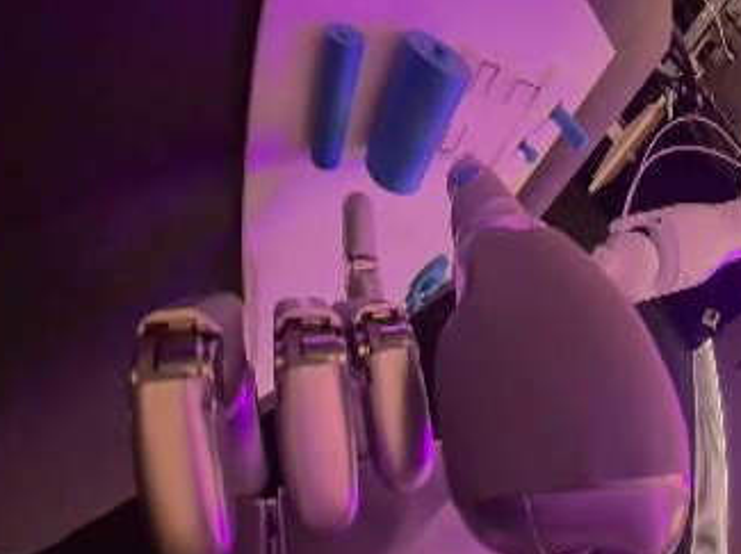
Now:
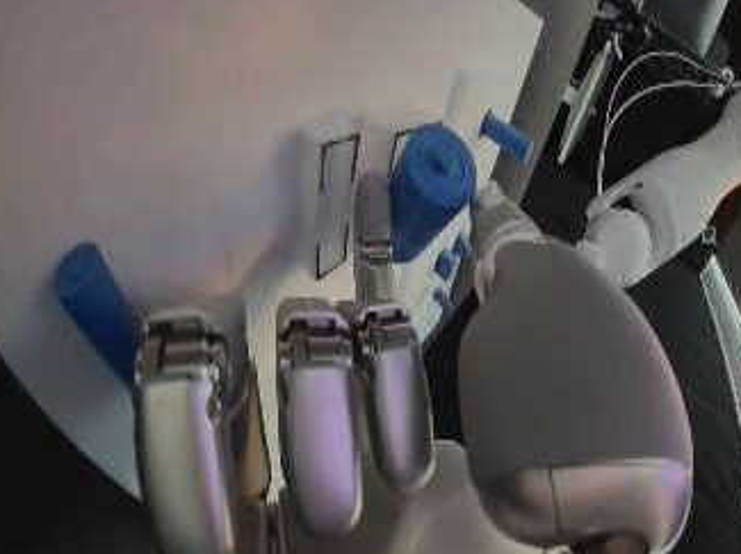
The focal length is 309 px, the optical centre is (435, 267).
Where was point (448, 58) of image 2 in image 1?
[549, 47]
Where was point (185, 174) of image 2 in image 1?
[407, 26]
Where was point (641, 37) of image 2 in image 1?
[693, 104]
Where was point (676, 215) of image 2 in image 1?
[684, 259]
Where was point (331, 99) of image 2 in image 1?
[486, 35]
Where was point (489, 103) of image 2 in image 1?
[562, 95]
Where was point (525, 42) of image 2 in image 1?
[597, 60]
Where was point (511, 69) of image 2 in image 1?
[583, 78]
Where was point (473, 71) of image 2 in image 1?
[559, 65]
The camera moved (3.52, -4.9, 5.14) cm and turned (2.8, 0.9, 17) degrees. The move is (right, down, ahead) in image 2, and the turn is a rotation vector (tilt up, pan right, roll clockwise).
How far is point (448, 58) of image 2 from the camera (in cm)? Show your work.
Same point in image 1: (549, 47)
Lens distortion: too large to triangulate
Estimated depth ~ 16.2 cm
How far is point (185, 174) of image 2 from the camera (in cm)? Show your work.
Same point in image 1: (407, 26)
Lens distortion: too large to triangulate
Estimated depth ~ 7.0 cm
